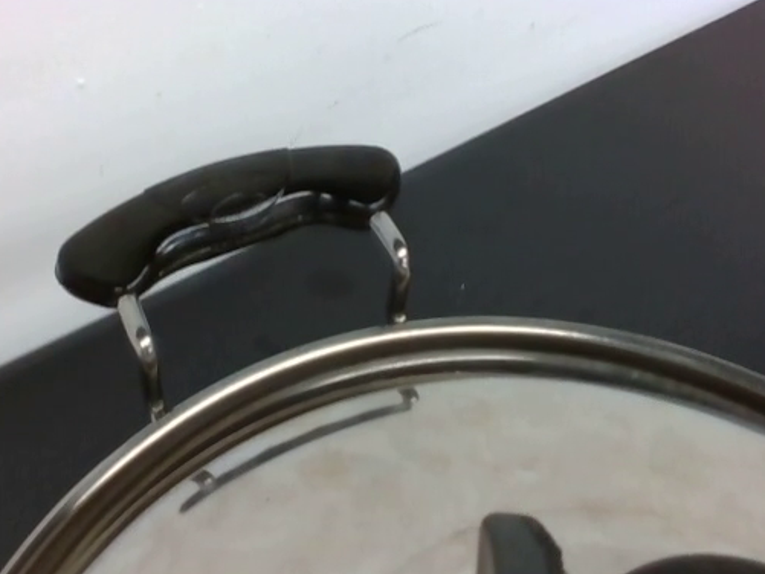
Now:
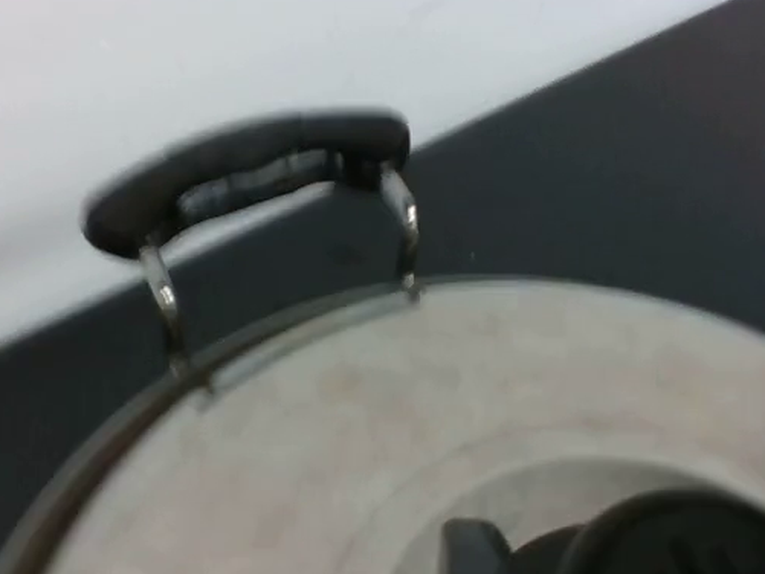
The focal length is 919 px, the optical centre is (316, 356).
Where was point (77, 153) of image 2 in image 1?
[52, 179]
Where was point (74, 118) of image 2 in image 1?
[48, 143]
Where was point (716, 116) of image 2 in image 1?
[719, 137]
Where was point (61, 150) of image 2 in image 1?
[35, 176]
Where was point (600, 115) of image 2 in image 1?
[599, 135]
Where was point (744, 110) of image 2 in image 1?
[747, 131]
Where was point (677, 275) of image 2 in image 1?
[681, 306]
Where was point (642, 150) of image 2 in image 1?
[642, 172]
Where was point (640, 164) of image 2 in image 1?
[641, 187]
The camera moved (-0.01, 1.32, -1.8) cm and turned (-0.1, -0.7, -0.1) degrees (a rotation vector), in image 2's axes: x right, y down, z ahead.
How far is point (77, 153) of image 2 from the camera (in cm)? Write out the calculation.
In image 1: (52, 179)
Lens distortion: small
Without the rotation = (52, 179) rotated by (0.1, 0.7, 0.1) degrees = (64, 177)
Parallax in y = 177 - 153 = 24 px
Pixels from centre = 177 - 356 = -179 px
Depth = (focal length · move down - pixels from centre · move ahead) / parallax = (919 · 1.32 - (-179) · (-1.8)) / 24 = (1213.08 - 322.2) / 24 = 890.88 / 24 = 37.1 cm
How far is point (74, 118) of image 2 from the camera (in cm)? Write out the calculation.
In image 1: (48, 143)
Lens distortion: small
Without the rotation = (48, 143) rotated by (0.1, 0.7, 0.1) degrees = (60, 142)
Parallax in y = 142 - 118 = 24 px
Pixels from centre = 142 - 356 = -214 px
Depth = (focal length · move down - pixels from centre · move ahead) / parallax = (919 · 1.32 - (-214) · (-1.8)) / 24 = (1213.08 - 385.2) / 24 = 827.88 / 24 = 34.5 cm
